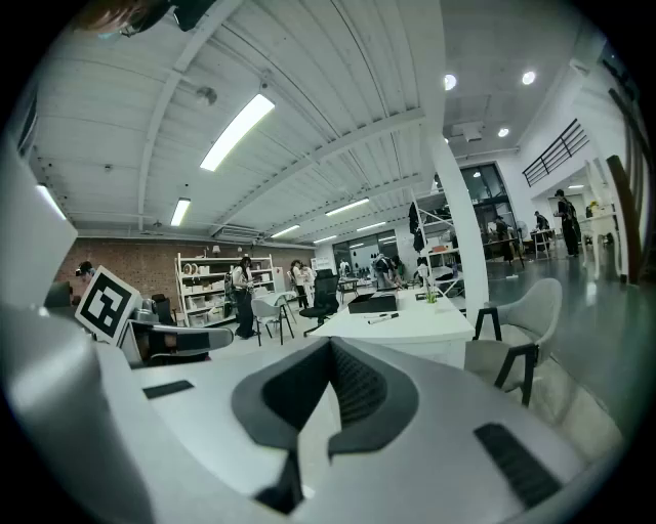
Prompt: Distance of pixel (207, 259) relative to pixel (345, 170)?
[a] 274cm
[b] 423cm
Response: [b]

Prompt: Give an estimate of the distance between pixel (467, 213) and pixel (312, 156).
[a] 241cm
[b] 115cm
[c] 504cm
Response: [a]

Prompt: How far does pixel (336, 189) sit from pixel (403, 252)?
[a] 170cm
[b] 1353cm
[c] 340cm
[d] 678cm
Response: [c]

Prompt: Which one is farther, camera-wise: pixel (312, 156) or pixel (207, 259)?
[a] pixel (207, 259)
[b] pixel (312, 156)
Response: [a]

Prompt: What depth does the camera see pixel (336, 189) at?
[a] 184cm
[b] 714cm
[c] 362cm
Response: [c]

